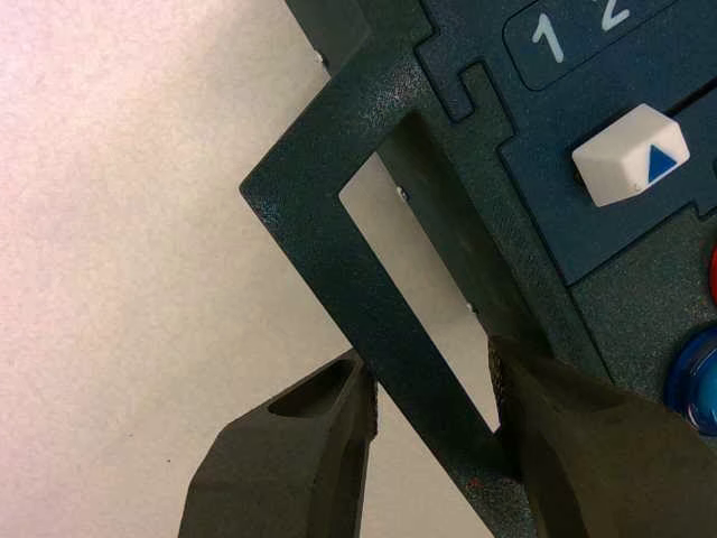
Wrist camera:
Query: Compute the depth of the spot at x=147, y=30 in camera coordinates.
Result: Around 20.2 cm.
Query: Please tell me the depth of the spot at x=185, y=461 as seen from the camera.
Result: Around 26.4 cm.
Query: Looking at this photo, what's the depth of the spot at x=72, y=218?
Result: Around 22.3 cm.
Query: What's the depth of the spot at x=106, y=274 in this frame?
Result: Around 23.2 cm.
Query: What's the camera's distance to the spot at x=371, y=222?
Result: Around 23.0 cm.
